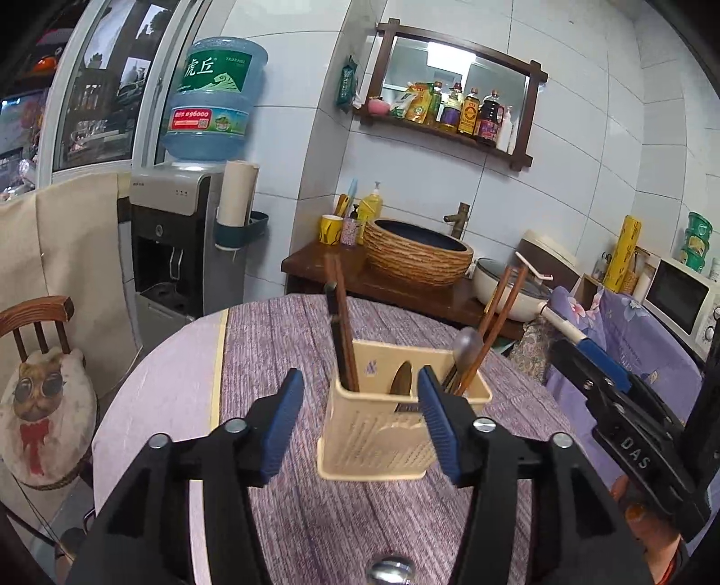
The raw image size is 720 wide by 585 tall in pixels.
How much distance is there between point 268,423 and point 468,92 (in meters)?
1.28

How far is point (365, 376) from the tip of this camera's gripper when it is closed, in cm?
14.6

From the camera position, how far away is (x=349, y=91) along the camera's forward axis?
2.374 ft

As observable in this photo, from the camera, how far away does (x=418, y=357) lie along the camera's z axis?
10.68 inches

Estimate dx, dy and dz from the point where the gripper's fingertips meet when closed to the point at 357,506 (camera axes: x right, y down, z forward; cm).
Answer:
(-0.3, 18.8, 10.9)

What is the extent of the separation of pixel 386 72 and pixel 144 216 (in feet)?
3.58

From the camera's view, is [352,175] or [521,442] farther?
[352,175]

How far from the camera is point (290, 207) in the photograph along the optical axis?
0.81m

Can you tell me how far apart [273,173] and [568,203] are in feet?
4.11

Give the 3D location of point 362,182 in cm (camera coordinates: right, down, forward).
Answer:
(0.9, -51.8, 111.4)

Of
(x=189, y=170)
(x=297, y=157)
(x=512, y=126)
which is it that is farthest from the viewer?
(x=512, y=126)

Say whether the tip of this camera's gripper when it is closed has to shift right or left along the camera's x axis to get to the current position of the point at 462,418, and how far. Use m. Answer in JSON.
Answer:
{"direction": "right", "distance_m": 0.034}

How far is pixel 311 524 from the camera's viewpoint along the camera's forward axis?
20.8 centimetres

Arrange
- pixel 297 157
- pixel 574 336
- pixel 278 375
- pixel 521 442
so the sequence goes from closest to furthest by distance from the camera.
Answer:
pixel 521 442
pixel 278 375
pixel 574 336
pixel 297 157

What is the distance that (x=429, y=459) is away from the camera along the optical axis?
0.873 ft

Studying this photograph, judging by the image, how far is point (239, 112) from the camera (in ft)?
1.90

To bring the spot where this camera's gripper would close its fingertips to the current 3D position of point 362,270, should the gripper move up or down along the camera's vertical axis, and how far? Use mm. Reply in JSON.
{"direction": "up", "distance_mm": 137}

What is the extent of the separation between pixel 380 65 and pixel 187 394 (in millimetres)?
1301

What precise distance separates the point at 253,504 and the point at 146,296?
2.676ft

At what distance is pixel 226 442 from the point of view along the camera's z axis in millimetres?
65

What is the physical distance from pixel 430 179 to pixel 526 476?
1175 millimetres

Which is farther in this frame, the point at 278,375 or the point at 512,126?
the point at 512,126

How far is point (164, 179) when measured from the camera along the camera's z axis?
533 millimetres

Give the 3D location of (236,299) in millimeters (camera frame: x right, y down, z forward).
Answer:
(-450, -11, 924)

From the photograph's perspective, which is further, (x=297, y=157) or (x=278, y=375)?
(x=297, y=157)

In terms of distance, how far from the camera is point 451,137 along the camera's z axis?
91.1 centimetres

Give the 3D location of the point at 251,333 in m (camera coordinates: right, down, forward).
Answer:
(-0.195, 0.056, 0.462)
